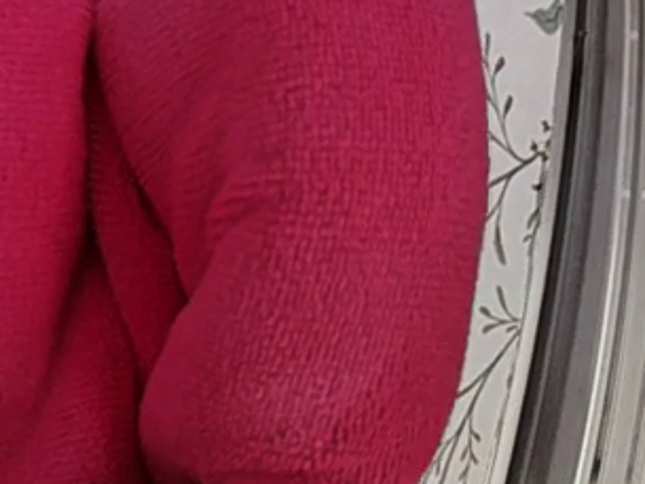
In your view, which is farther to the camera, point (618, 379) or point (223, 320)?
point (618, 379)

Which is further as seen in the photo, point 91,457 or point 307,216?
point 91,457

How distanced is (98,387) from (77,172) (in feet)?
0.105

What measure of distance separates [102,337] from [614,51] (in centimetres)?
23.3

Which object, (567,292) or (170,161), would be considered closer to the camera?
(170,161)

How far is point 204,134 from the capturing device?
0.083 metres

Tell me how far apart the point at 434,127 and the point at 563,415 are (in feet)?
0.563

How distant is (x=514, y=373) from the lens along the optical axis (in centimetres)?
19.2

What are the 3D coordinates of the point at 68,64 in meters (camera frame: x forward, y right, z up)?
(0.096, -0.036, 0.025)

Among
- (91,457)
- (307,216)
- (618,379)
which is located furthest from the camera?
(618,379)

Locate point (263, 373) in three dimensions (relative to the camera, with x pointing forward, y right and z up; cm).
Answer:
(7.7, -0.6, -1.4)

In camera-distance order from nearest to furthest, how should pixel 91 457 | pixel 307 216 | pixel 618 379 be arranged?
pixel 307 216, pixel 91 457, pixel 618 379

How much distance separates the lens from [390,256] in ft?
0.256

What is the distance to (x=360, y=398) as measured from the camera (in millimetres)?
78

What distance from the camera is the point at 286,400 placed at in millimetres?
77

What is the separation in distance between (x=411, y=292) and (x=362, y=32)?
2.9 cm

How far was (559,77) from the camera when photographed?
22.0 cm

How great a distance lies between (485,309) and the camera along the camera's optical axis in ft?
0.599

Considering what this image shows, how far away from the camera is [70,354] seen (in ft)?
0.332

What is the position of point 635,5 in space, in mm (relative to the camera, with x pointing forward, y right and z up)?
(275, 134, 97)

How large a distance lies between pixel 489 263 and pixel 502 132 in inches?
1.47

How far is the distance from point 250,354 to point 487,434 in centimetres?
12.0

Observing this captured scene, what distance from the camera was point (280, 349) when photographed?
77 millimetres
